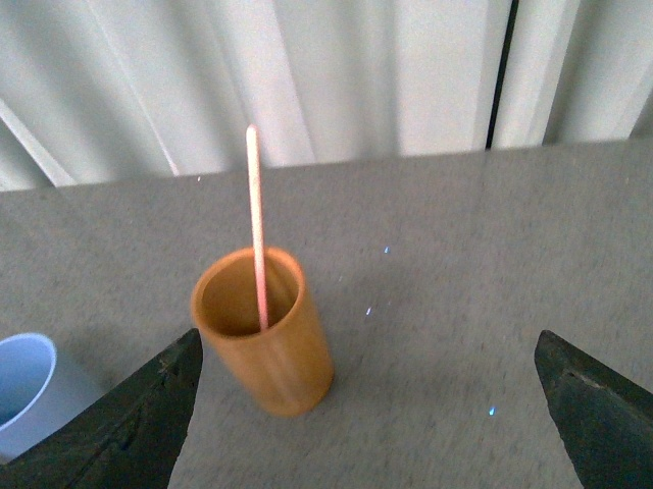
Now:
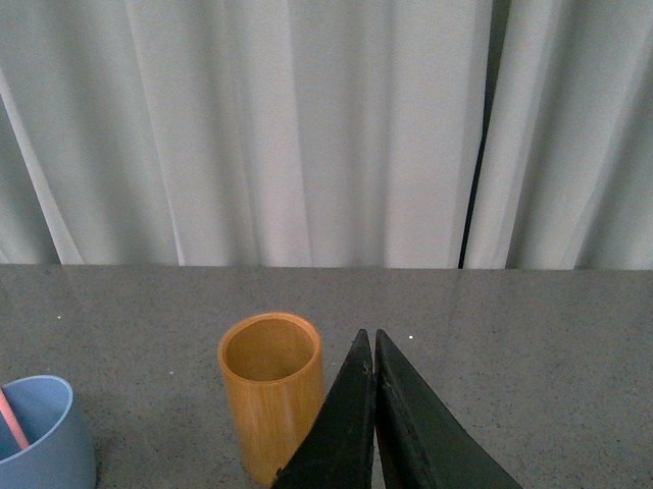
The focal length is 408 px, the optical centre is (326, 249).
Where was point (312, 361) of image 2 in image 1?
[296, 309]
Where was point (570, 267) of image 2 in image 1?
[625, 136]
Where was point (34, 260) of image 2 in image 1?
[27, 185]
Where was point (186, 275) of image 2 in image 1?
[182, 187]
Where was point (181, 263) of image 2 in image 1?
[175, 173]
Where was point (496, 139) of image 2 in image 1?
out of view
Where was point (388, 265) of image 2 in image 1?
[402, 154]
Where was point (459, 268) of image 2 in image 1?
[486, 149]
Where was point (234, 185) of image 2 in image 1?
[213, 77]
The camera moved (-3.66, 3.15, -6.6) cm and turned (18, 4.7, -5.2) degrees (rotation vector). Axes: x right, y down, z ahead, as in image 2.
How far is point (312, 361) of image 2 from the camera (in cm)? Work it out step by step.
In image 1: (296, 309)
Lens distortion: small
Corrected for the turn = (296, 309) rotated by (-18, -4.7, 5.2) degrees = (245, 447)
Disparity in y = 447 - 361 = 86 px
Pixels from centre = 447 - 249 = 198 px
Depth = (focal length * move down - pixels from centre * move ahead) / disparity = (408 * 3.15 - 198 * (-6.6)) / 86 = (1285.2 - (-1306.8)) / 86 = 2592 / 86 = 30.1 cm
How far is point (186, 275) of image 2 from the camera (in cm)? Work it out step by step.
In image 1: (182, 187)
Lens distortion: small
Corrected for the turn = (182, 187) rotated by (-18, -4.7, 5.2) degrees = (144, 301)
Disparity in x = 144 - 186 = -42 px
Pixels from centre = 144 - 326 = -182 px
Depth = (focal length * move right - pixels from centre * move ahead) / disparity = (408 * (-3.66) - (-182) * (-6.6)) / (-42) = (-1493.28 - 1201.2) / (-42) = -2694.48 / (-42) = 64.2 cm
